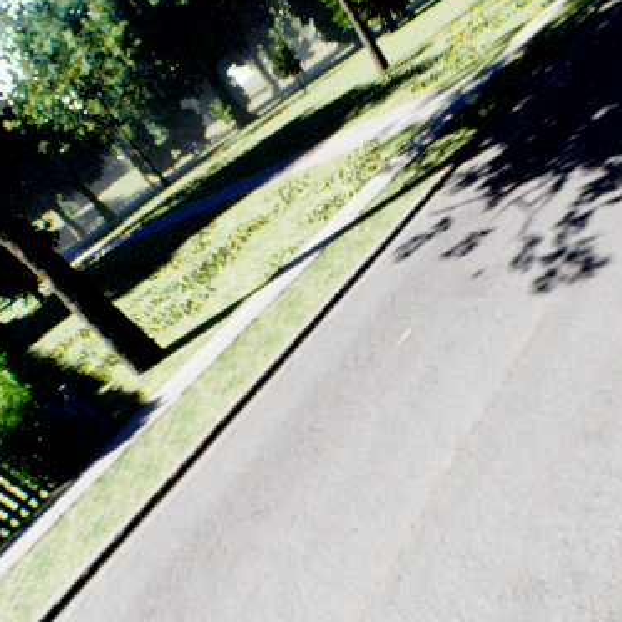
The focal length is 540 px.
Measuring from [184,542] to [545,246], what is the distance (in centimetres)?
564

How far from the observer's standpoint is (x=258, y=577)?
530cm

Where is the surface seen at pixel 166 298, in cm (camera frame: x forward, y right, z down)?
(1784, -438, -43)

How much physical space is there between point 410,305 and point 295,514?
3.28 meters

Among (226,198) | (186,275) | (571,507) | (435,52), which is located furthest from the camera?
(226,198)

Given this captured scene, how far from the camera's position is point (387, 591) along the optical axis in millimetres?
4187

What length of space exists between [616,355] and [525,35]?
51.5 ft

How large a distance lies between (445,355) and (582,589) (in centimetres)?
313

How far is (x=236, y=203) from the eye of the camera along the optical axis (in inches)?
1012

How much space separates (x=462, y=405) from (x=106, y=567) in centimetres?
511

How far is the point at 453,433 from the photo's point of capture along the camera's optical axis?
4.99 metres

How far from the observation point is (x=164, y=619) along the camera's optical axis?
5.76 m

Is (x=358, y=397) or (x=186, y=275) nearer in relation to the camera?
(x=358, y=397)

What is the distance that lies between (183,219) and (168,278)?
13.2m

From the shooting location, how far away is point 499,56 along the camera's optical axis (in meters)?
16.3

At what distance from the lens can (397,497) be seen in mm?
4866

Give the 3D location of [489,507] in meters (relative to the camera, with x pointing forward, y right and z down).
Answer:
(4.11, 1.43, 1.56)

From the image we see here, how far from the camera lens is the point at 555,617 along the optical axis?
3175mm

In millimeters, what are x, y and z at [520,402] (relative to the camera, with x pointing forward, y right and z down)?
(4715, 1951, 840)

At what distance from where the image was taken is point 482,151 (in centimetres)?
1069

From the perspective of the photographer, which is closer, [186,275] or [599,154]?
[599,154]

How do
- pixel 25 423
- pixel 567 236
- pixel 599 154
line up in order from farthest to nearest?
pixel 25 423 → pixel 599 154 → pixel 567 236

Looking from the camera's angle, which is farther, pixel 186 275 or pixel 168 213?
pixel 168 213
